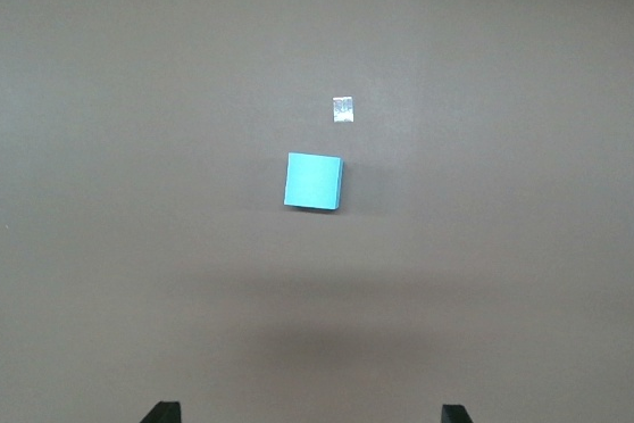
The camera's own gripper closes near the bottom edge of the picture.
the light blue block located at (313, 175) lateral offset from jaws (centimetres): left 2.4
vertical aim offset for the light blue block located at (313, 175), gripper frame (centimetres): up 11.4
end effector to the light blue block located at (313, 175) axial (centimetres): 38.4
